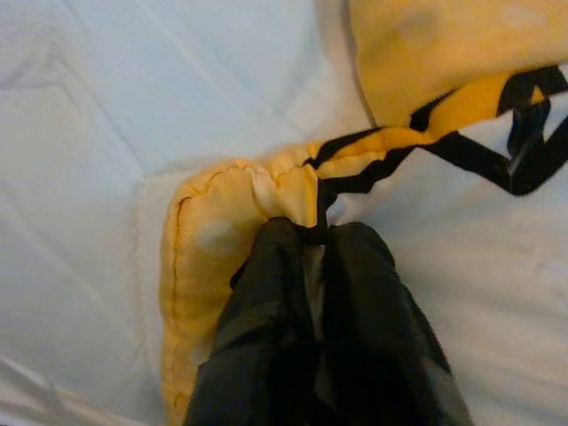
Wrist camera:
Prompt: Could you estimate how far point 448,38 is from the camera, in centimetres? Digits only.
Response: 8.6

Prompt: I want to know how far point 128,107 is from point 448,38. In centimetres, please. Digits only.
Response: 8.2

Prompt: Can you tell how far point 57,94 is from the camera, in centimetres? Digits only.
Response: 9.4

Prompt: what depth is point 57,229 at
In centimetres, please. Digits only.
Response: 9.6

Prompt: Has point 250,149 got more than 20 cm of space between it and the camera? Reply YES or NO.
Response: NO

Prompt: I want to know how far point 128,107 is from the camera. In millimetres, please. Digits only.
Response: 95

